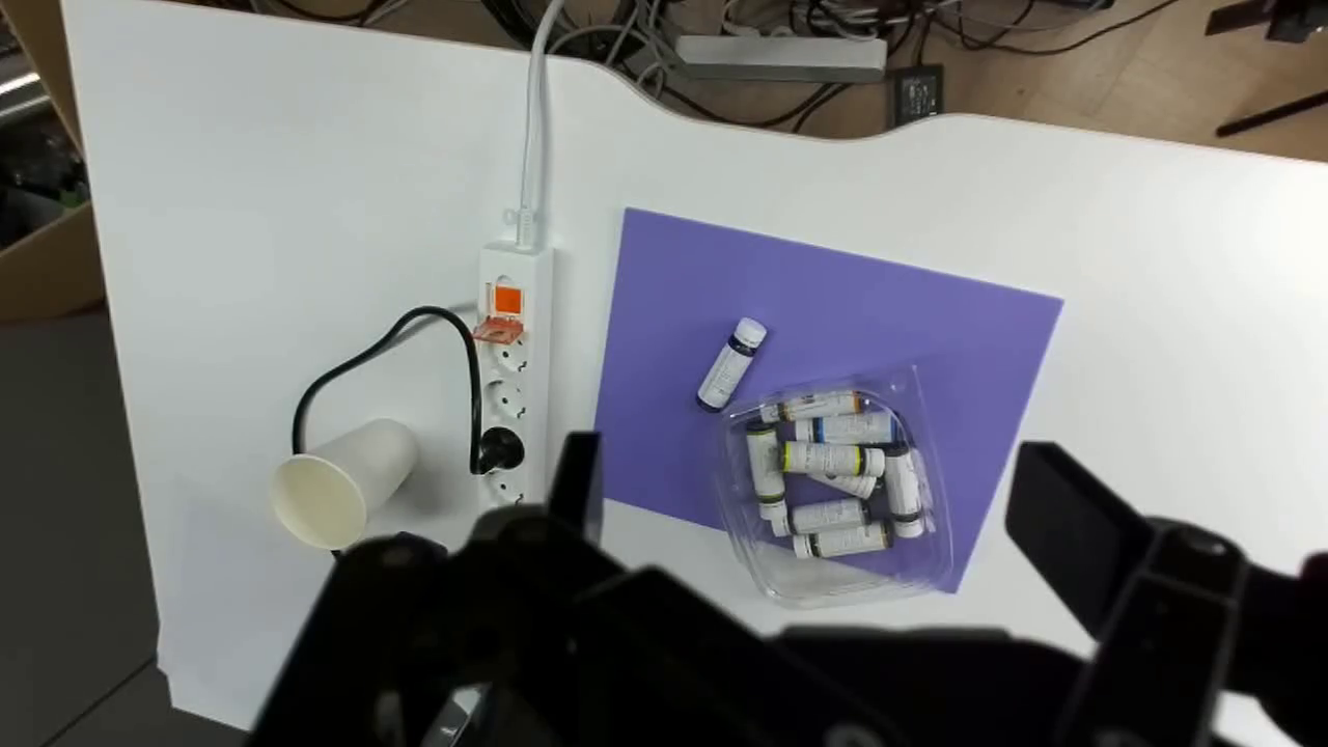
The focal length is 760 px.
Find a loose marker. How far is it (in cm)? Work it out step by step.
Pixel: (731, 365)
Edge pixels: (705, 409), (755, 321)
Size in the image = √((755 - 705)² + (409 - 321)²) = 101 px
Actual size ≈ 8.4 cm
Depth = focal length × actual size / size in the image = 760 × 8.4 / 101 = 63.2 cm
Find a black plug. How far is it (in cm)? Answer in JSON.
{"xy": [502, 448], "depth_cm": 64.6}
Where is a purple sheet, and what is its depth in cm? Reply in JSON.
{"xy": [664, 280], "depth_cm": 60.6}
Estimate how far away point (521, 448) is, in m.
0.654
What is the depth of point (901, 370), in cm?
59.1
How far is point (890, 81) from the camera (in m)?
1.371
